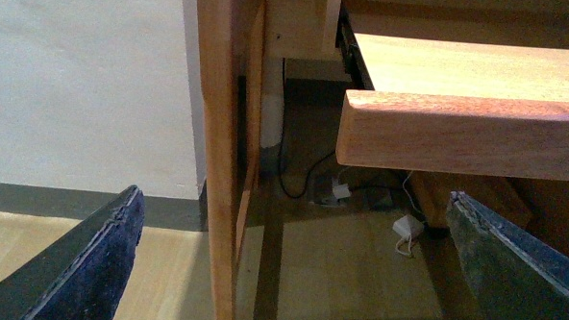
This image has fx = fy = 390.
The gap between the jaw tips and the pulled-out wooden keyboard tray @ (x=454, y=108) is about sixteen centimetres.
